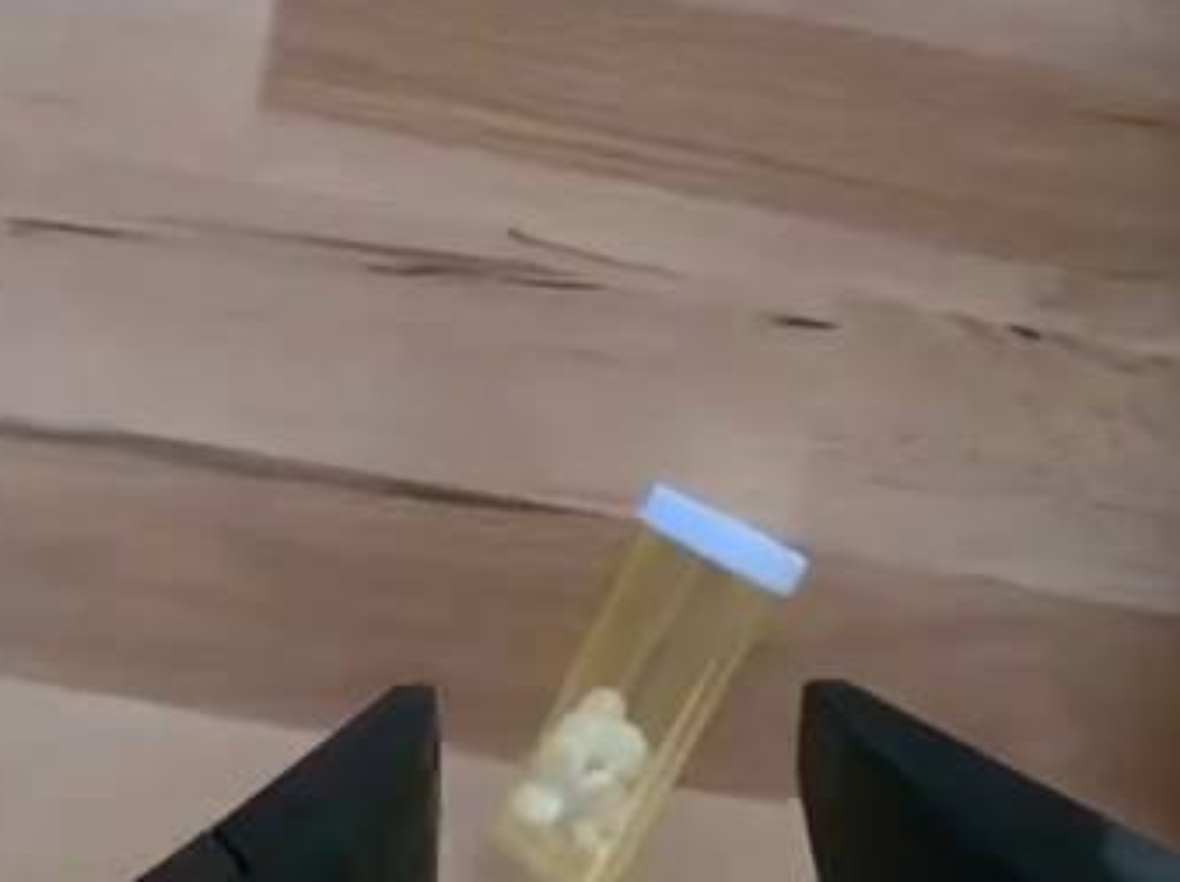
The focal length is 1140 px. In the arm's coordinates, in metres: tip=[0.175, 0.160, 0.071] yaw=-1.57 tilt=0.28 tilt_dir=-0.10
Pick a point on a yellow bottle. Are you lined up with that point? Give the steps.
Yellow bottle: at (705, 572)
Spot straight below the gripper: (577, 599)
Error right in the image: about 0.022 m
Error up in the image: about 0.005 m
Image right, in the arm's axes = (cos(yaw), sin(yaw)) = (cos(-1.57), sin(-1.57)) = (0.001, -1.000)
Image up, in the arm's axes = (-sin(yaw), cos(yaw)) = (1.000, 0.001)
Move = error right * image right + error up * image up = 0.022 * (0.001, -1.000) + 0.005 * (1.000, 0.001) = (0.005, -0.022) m
Goal = tip + move = (0.175, 0.160) + (0.005, -0.022) = (0.180, 0.138) m
Distance to move = sqrt(0.005^2 + (-0.022)^2) = 0.023 m
Lined up (within 0.02 m)? 0.023 >= 0.02, so no
